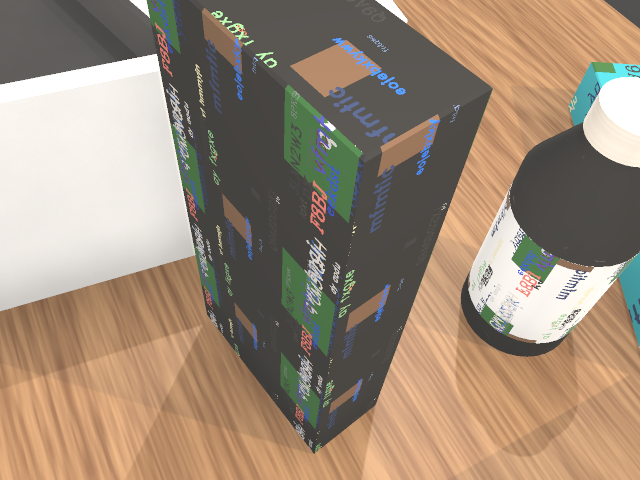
Question: Need the farther of pixel (569, 50) and the bottle seen at (561, 230) from the camera.
Options: the bottle seen at (561, 230) | pixel (569, 50)
Answer: pixel (569, 50)

Question: Judging from the image, how far is the bottle seen at (561, 230) from the box seen at (313, 184)?
Options: 0.199m | 0.126m
Answer: 0.126m

Question: How far is pixel (35, 61) away from pixel (639, 154)?
Options: 0.353m | 0.181m | 0.093m
Answer: 0.353m

Question: Pixel (205, 153) and pixel (145, 249): distance?
Options: 0.262m | 0.186m | 0.132m
Answer: 0.132m

